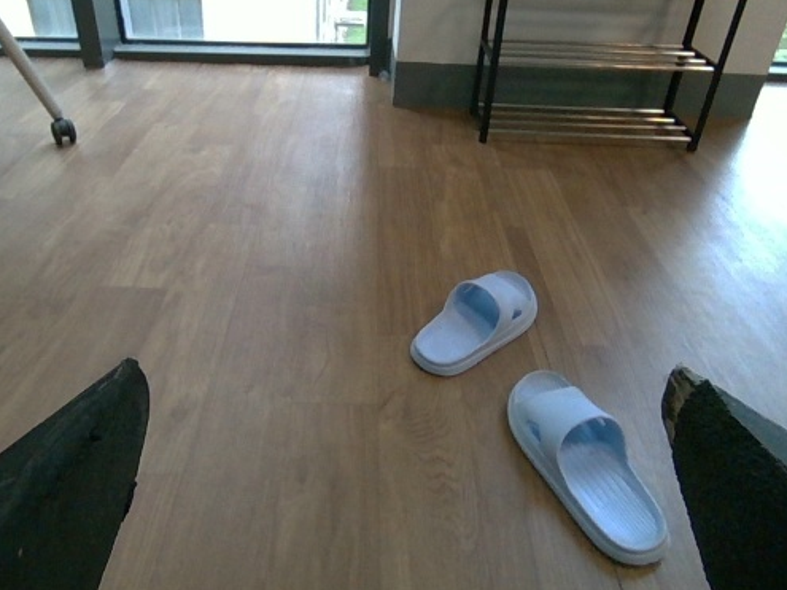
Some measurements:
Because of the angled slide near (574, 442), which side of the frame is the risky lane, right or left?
Right.

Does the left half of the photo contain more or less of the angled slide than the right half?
Less.

